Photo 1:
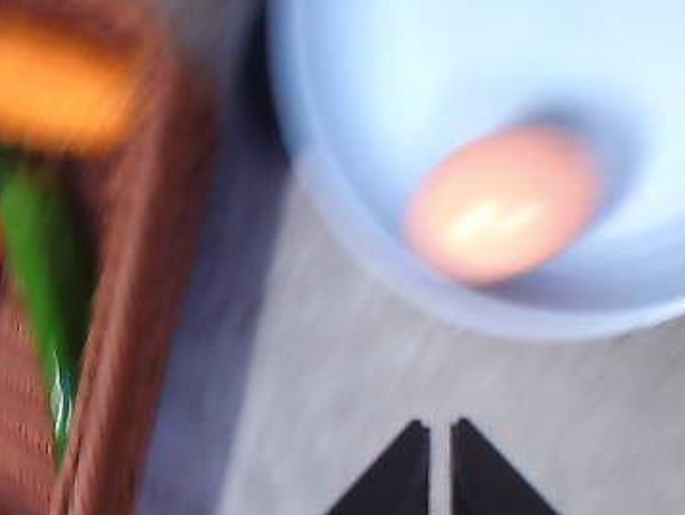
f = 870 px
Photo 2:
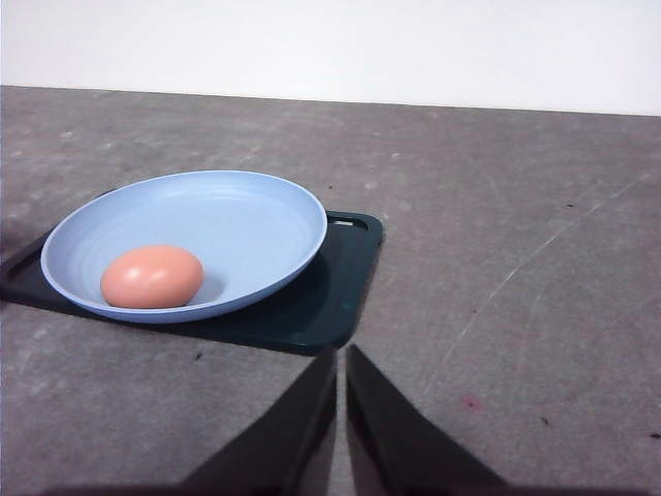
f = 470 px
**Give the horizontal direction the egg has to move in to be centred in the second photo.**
right

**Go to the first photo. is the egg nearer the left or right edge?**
right

